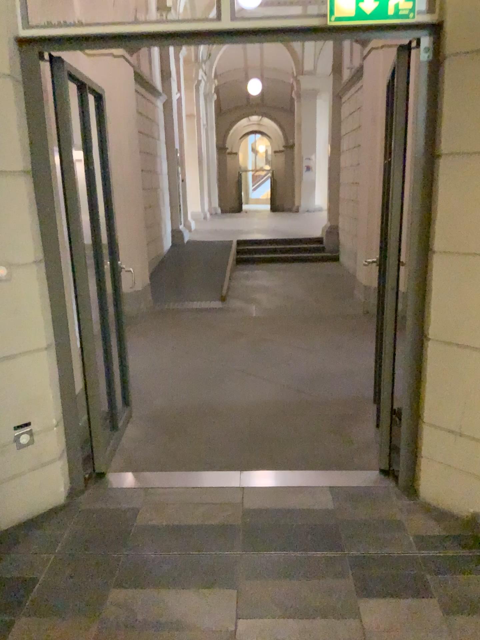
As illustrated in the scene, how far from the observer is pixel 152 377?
4391 mm

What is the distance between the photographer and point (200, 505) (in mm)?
2631

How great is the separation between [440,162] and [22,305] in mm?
1945

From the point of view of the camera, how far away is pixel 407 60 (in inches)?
91.6

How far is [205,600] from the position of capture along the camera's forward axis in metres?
2.03

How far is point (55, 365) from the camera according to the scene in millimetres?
2582

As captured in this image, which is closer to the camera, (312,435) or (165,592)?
(165,592)

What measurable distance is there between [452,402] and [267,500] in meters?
1.01

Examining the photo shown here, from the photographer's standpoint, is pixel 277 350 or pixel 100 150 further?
pixel 277 350

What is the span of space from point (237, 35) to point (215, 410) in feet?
7.84

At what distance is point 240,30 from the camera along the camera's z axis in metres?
2.29

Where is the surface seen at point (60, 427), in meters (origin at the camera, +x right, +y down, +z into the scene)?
(-0.88, 0.56, 2.62)

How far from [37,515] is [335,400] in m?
2.12

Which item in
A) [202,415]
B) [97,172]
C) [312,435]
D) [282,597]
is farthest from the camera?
[202,415]

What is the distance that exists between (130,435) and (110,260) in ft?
3.69

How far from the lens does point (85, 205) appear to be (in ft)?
9.53

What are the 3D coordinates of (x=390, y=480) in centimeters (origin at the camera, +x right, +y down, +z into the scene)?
(79, 87, 278)

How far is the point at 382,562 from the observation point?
221 centimetres

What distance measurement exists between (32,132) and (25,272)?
0.63m

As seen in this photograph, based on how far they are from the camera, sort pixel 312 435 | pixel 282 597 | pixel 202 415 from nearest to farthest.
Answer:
pixel 282 597, pixel 312 435, pixel 202 415

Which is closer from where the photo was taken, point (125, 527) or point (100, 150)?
point (125, 527)

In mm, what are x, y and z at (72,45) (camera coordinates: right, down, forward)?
(-750, -1207, 2396)

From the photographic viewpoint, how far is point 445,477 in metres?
2.50
